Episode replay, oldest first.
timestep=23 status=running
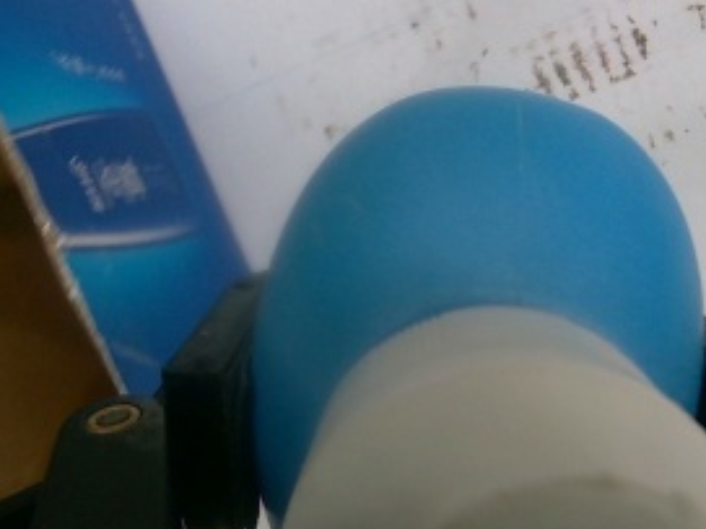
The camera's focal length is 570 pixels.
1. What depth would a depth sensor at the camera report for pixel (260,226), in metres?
0.349
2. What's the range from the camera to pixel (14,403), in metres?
0.270
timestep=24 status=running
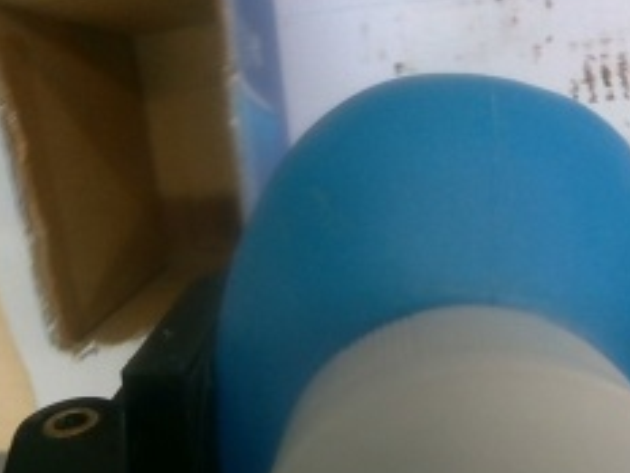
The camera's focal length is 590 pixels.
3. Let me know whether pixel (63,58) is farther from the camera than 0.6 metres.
no
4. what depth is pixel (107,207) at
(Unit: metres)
0.333
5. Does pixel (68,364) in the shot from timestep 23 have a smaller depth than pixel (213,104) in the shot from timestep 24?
yes
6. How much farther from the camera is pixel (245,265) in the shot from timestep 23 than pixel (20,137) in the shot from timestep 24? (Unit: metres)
0.091
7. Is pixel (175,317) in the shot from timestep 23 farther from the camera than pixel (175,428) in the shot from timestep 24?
yes
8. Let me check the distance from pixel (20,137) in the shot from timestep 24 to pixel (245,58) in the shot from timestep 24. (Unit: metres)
0.101
